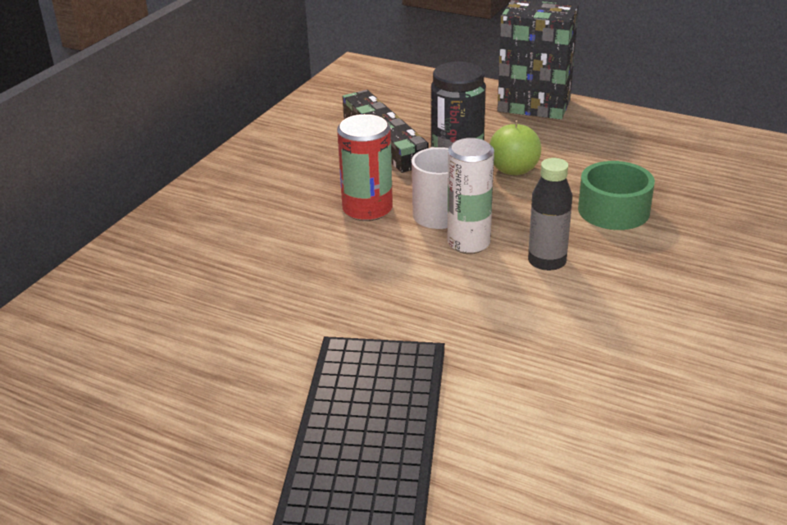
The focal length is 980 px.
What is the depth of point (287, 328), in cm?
107.7
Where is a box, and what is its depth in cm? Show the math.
Position in the image: (536, 58)
Edge pixels: (499, 56), (573, 62)
Span in pixels = √((573 − 499)² + (62 − 56)²) = 74 px
Real span ≈ 10.9 cm
Depth = focal length × real span / span in pixels = 980 × 10.9 / 74 = 144.4 cm
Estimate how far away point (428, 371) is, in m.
0.988
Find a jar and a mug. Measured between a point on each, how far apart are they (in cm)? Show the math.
Jar: at (457, 103), depth ≈ 124.5 cm
Mug: at (430, 188), depth ≈ 120.1 cm
Offset across the image ≈ 11.7 cm
Depth offset = 124.5 − 120.1 = 4.4 cm
Distance = √(offset across the image² + depth offset²) = √(11.7² + 4.4²) = 12.5 cm
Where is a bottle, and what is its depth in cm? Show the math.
Position in the image: (550, 216)
Edge pixels: (546, 270), (555, 158)
Span in pixels = √((555 − 546)² + (270 − 158)²) = 112 px
Real span ≈ 13.6 cm
Depth = focal length × real span / span in pixels = 980 × 13.6 / 112 = 119.0 cm
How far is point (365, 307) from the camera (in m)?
1.105
